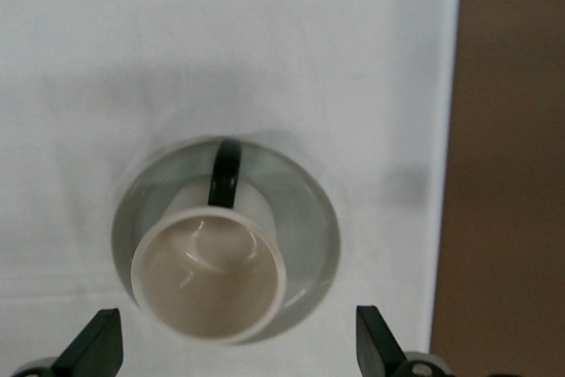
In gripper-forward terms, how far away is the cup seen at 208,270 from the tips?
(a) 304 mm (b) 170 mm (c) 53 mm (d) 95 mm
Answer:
(b)
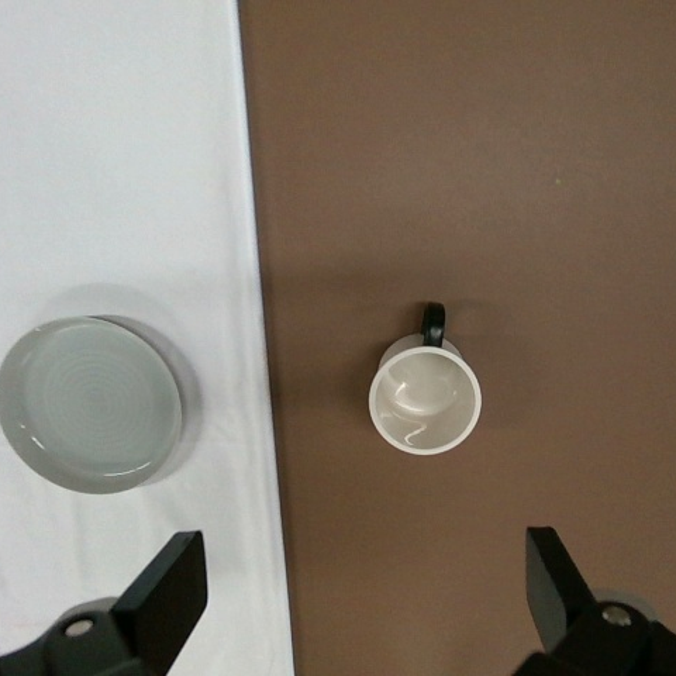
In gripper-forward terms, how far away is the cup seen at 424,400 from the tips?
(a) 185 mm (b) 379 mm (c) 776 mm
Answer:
(b)
